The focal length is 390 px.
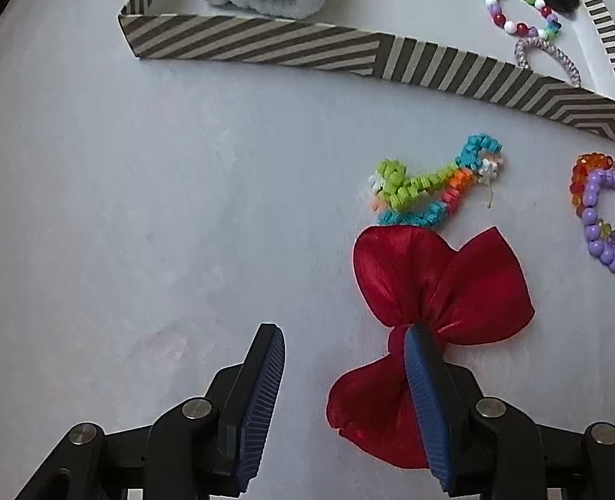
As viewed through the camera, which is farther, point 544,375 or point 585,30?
point 585,30

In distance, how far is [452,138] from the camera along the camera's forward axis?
0.636 ft

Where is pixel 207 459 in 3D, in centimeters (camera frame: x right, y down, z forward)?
(-2.2, 4.3, 7.1)

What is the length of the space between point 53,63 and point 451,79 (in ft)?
0.852

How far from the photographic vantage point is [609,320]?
6.58 inches

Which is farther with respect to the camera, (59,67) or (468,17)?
(468,17)

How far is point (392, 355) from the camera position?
0.143 meters

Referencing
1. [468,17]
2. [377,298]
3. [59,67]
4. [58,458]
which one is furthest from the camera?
[468,17]

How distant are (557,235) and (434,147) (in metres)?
0.083

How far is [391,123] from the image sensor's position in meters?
0.195

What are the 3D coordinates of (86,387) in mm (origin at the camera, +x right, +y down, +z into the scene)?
(-105, 65, 155)

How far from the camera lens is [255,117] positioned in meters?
0.194

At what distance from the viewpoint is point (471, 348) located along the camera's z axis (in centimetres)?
16.4

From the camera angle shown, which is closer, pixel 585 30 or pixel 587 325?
pixel 587 325

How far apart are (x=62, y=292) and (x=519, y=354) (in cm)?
22.4

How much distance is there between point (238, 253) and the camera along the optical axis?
17.4 cm

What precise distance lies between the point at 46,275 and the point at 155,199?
72 mm

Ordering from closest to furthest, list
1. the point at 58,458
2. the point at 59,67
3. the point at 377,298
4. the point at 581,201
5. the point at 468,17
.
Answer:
the point at 58,458, the point at 377,298, the point at 581,201, the point at 59,67, the point at 468,17

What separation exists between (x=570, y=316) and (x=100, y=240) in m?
0.241

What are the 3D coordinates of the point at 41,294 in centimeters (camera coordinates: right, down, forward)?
(-13.6, 2.4, 16.6)

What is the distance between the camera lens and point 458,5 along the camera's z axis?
22.8 cm

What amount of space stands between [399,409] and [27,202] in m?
0.217

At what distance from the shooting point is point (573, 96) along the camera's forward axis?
17.3 cm
